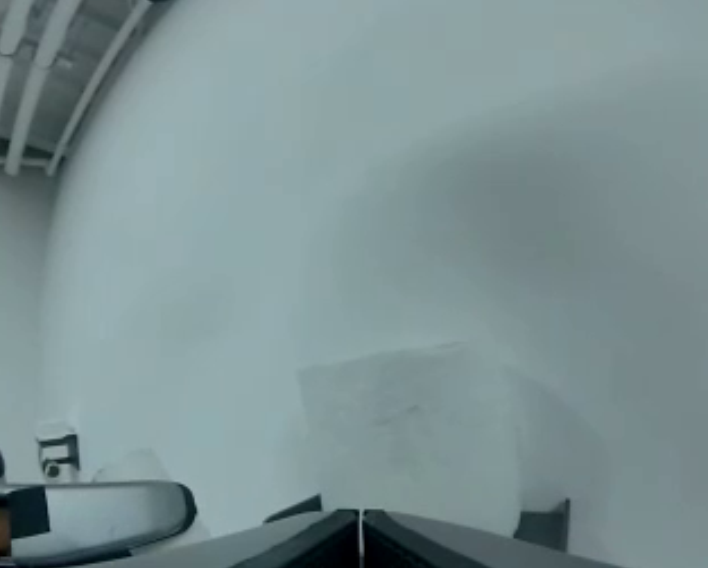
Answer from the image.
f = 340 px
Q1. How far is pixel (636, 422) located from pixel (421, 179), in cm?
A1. My estimate is 21.9 centimeters.

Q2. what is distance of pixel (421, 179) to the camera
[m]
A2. 0.260 meters from the camera.

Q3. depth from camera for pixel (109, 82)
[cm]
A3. Pixel (109, 82) sits about 131.6 centimeters away.

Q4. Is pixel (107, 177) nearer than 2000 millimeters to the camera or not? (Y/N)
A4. Y

